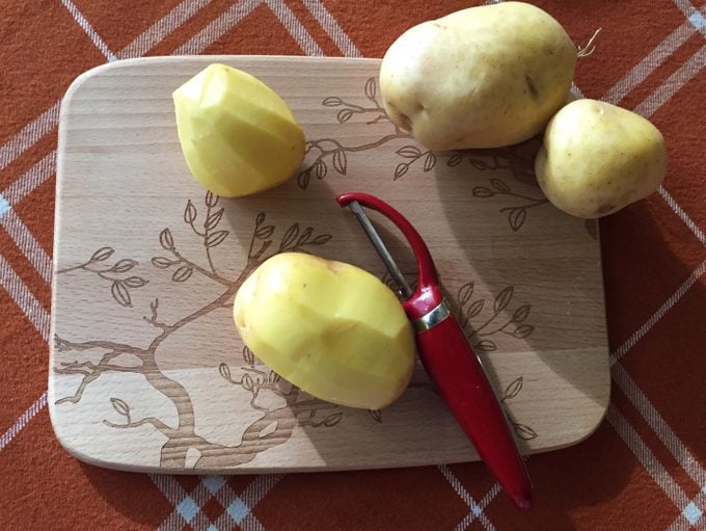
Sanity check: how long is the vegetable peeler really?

18.4 cm

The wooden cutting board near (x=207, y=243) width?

21.9 cm

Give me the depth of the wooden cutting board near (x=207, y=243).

58.2 cm

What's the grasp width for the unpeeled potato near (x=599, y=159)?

5.9 cm

